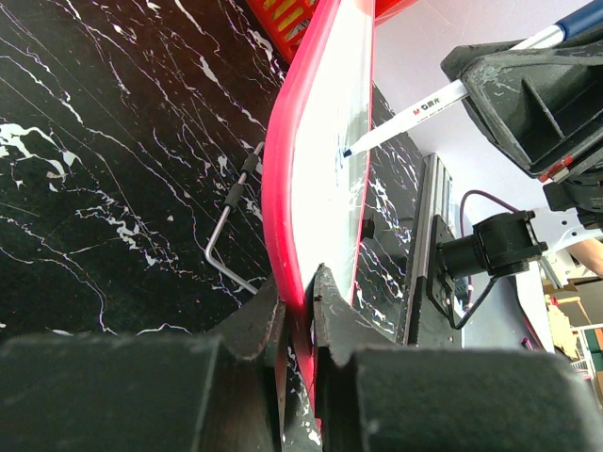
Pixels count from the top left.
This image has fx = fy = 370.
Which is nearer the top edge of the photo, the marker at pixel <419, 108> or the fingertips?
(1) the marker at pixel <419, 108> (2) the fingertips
1
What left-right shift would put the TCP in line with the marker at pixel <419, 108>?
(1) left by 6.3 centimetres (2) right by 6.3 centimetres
2
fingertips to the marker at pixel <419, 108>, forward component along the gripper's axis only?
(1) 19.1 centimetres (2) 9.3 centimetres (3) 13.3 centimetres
2
